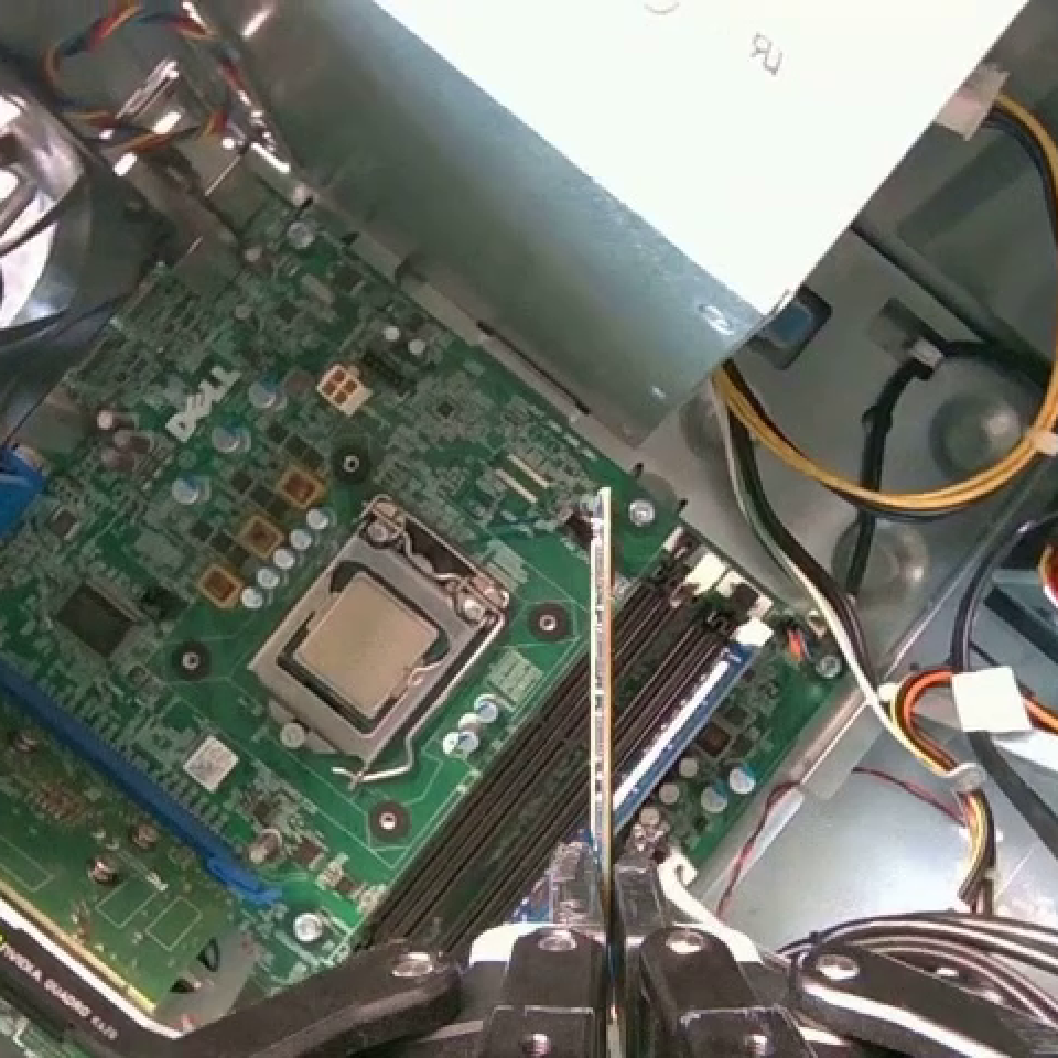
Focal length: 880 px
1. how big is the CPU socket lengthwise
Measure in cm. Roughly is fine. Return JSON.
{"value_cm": 7}
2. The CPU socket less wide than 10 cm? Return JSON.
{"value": true}
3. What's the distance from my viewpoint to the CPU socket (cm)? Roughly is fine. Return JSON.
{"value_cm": 25}
